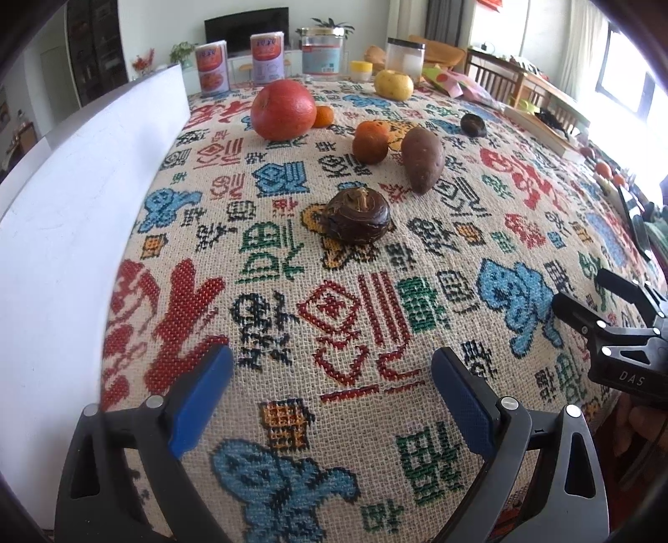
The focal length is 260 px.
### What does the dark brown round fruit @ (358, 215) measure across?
42mm

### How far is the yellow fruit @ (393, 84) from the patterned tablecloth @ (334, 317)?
392mm

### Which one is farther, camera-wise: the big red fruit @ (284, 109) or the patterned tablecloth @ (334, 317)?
The big red fruit

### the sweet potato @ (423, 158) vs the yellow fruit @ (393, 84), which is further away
The yellow fruit

